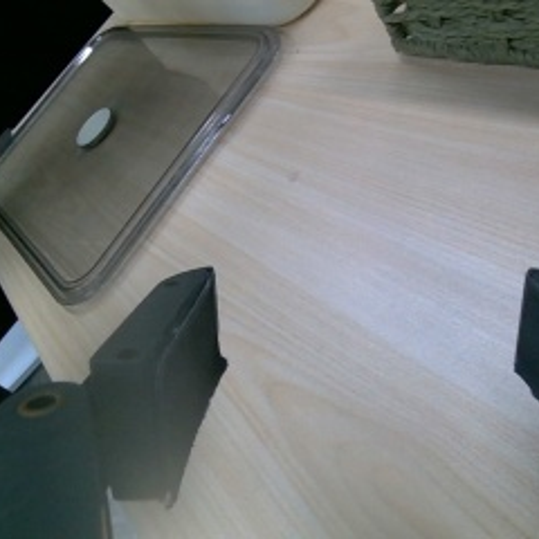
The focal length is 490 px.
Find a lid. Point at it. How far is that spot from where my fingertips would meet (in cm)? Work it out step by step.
Where the fingertips would meet: at (363, 296), depth ≈ 11.2 cm
Lid: at (95, 162), depth ≈ 34.3 cm
Ahead = object depth - fingertip depth = 34.3 - 11.2 = 23.1 cm
Right of the fingertips ≈ -17.1 cm
Down from the fingertips ≈ -8.1 cm
Total distance = √(ahead² + right² + down²) = √(23.1² + (-17.1)² + (-8.1)²) = 29.9 cm
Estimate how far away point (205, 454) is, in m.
0.179
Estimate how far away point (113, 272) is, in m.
0.265
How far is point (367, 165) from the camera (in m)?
0.208
